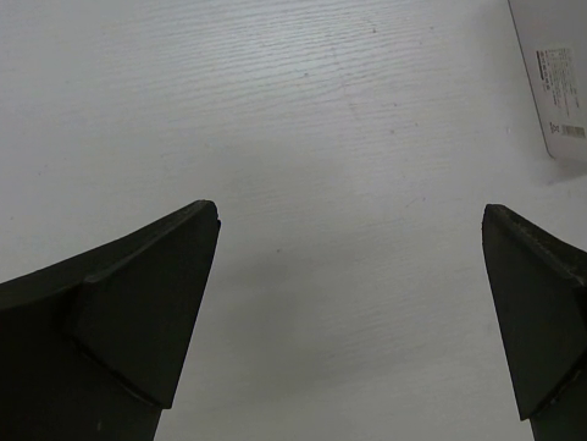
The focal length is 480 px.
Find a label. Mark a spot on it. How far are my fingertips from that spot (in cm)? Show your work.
Where the fingertips would meet: at (347, 215), depth ≈ 14.9 cm
Label: at (557, 61), depth ≈ 32.0 cm
Forward = object depth - fingertip depth = 32.0 - 14.9 = 17.1 cm
Right of the fingertips ≈ 13.4 cm
Down from the fingertips ≈ -8.3 cm
Straight-line distance = √(forward² + right² + down²) = √(17.1² + 13.4² + (-8.3)²) = 23.3 cm
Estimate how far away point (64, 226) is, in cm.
31.2
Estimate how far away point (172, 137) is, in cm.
32.2
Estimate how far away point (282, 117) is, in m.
0.335
